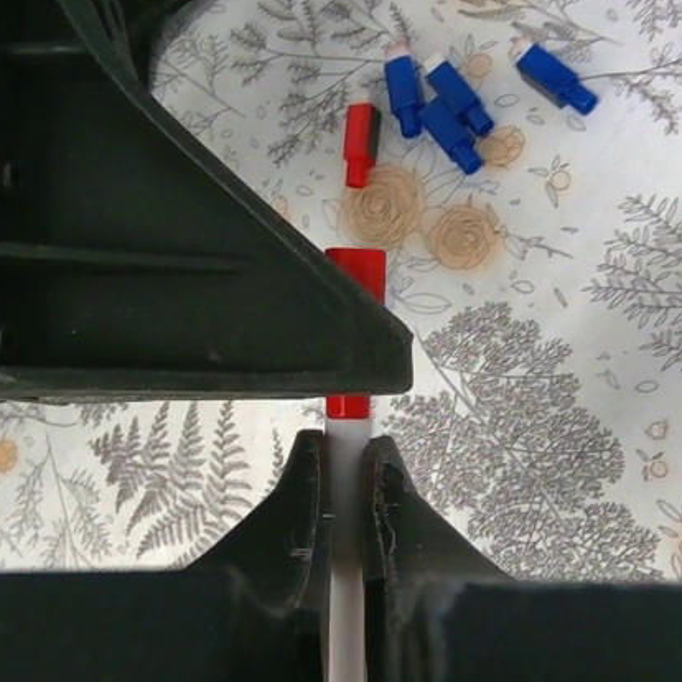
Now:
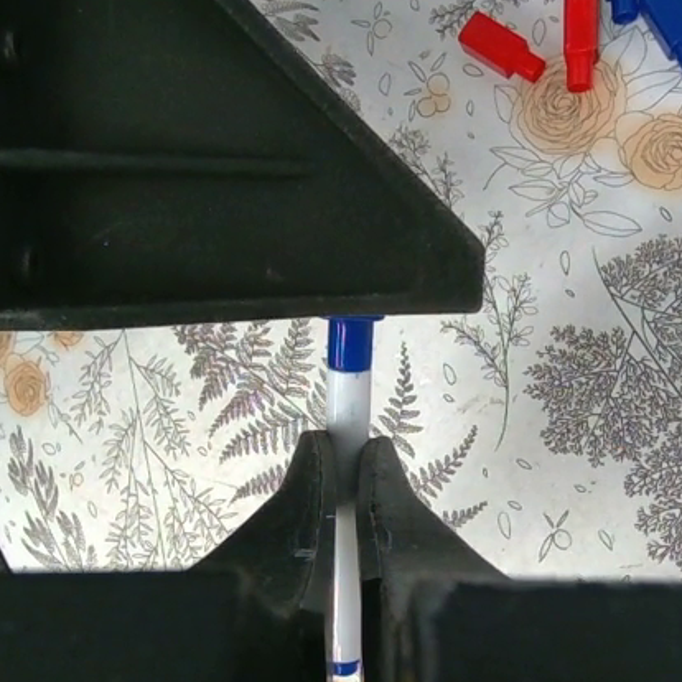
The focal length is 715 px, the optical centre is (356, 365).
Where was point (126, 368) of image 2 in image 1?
[53, 483]
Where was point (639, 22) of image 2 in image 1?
[425, 134]
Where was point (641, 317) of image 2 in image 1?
[461, 379]
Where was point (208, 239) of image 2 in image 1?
moved
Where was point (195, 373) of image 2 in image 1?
[110, 480]
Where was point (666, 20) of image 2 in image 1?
[439, 131]
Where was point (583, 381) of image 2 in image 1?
[422, 442]
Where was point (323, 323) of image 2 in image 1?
[210, 420]
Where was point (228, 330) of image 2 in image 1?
[134, 437]
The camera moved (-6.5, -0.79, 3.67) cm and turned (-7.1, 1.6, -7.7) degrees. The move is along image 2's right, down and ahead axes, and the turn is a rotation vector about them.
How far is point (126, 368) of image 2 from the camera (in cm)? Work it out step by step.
Match in image 1: (53, 483)
Lens distortion: small
Corrected for the turn = (53, 483) rotated by (7.1, -1.6, 7.7) degrees = (25, 352)
Parallax in x = 25 - 126 = -101 px
Pixels from centre = 25 - 356 = -331 px
Depth = (focal length × move right - pixels from centre × move ahead) / parallax = (715 × (-6.5) - (-331) × 3.67) / (-101) = (-4647.5 - (-1214.77)) / (-101) = -3432.73 / (-101) = 34.0 cm
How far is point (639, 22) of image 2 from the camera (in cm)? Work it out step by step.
Match in image 1: (425, 134)
Lens distortion: small
Corrected for the turn = (425, 134) rotated by (7.1, -1.6, 7.7) degrees = (446, 43)
Parallax in x = 446 - 639 = -193 px
Pixels from centre = 446 - 356 = 90 px
Depth = (focal length × move right - pixels from centre × move ahead) / parallax = (715 × (-6.5) - 90 × 3.67) / (-193) = (-4647.5 - 330.3) / (-193) = -4977.8 / (-193) = 25.8 cm
